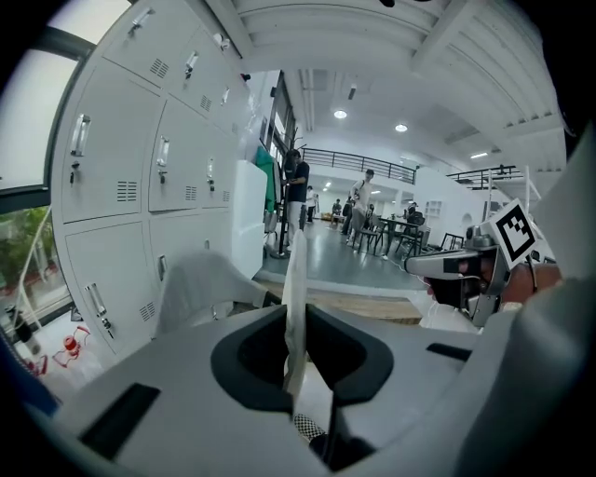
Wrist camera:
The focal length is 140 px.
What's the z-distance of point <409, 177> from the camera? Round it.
4.7 metres
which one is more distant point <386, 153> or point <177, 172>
point <386, 153>
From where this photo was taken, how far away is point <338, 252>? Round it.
2.5 metres
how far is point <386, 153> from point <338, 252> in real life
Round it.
5.2 metres
